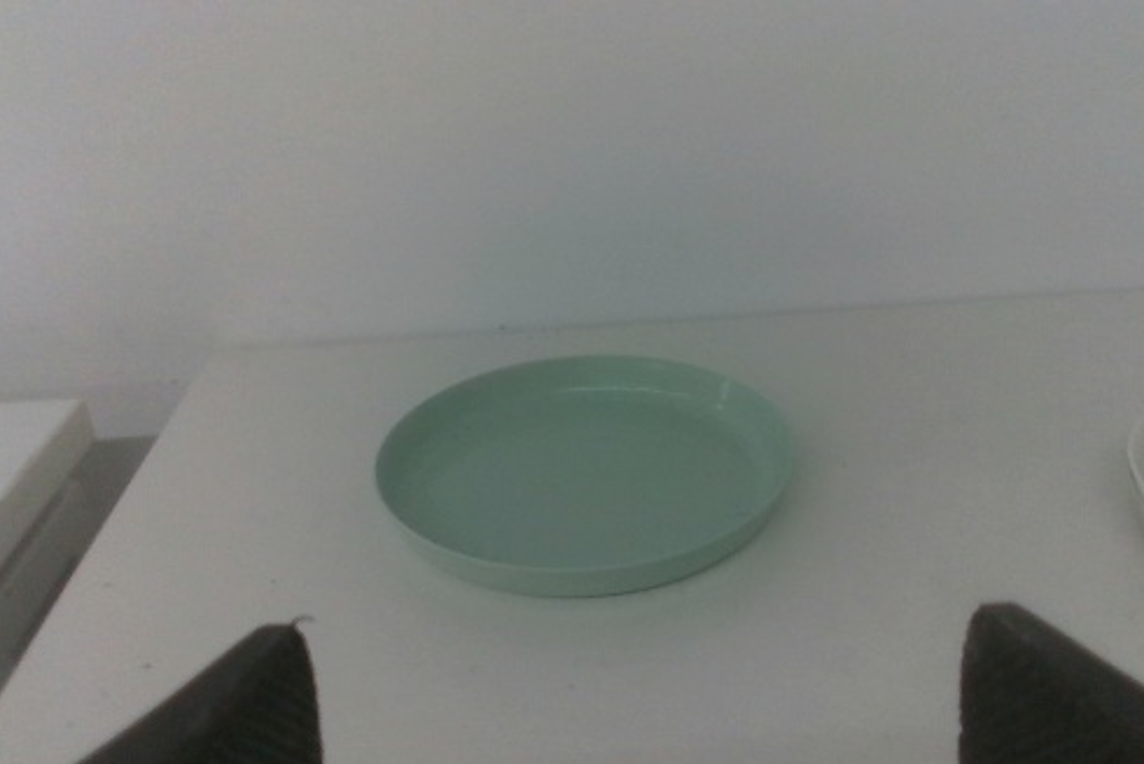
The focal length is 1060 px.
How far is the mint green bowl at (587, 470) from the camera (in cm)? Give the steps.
True size ≈ 17.9 cm
Edge pixels: (377, 475), (787, 475)
Size in pixels = 787 - 377 = 410 px
Depth = focal length × true size / size in pixels = 1060 × 17.9 / 410 = 46.3 cm
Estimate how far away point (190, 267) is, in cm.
60.4
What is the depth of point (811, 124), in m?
0.585
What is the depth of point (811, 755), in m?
0.332
